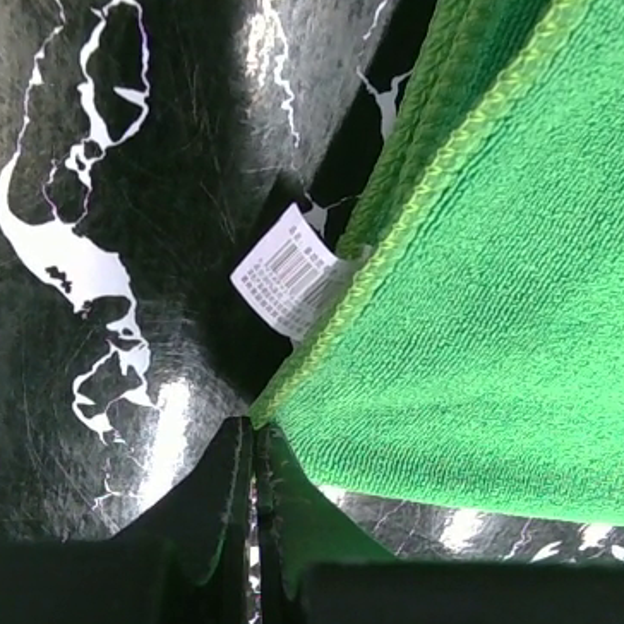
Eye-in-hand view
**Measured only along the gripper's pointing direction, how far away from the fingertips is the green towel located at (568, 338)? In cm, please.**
Approximately 1.6 centimetres.

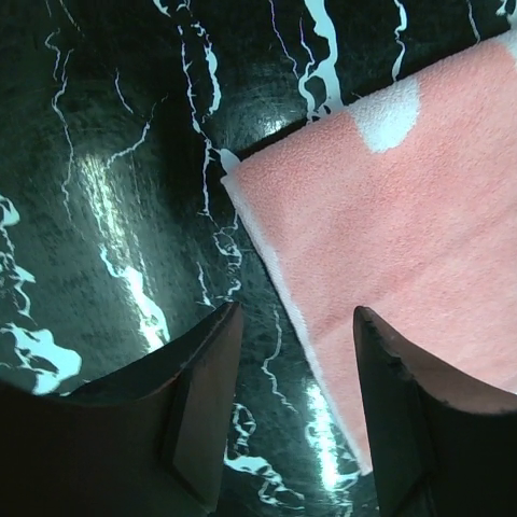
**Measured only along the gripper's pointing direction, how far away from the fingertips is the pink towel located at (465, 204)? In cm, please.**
Approximately 9.1 centimetres.

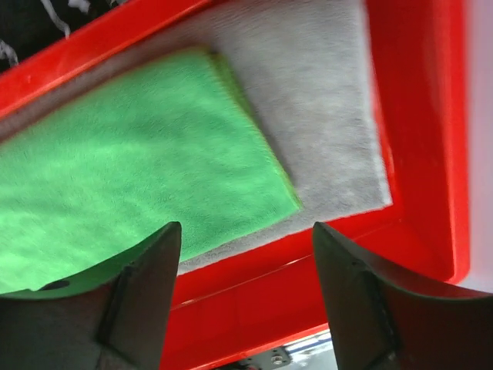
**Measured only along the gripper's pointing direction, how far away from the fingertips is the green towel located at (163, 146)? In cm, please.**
Approximately 6.5 centimetres.

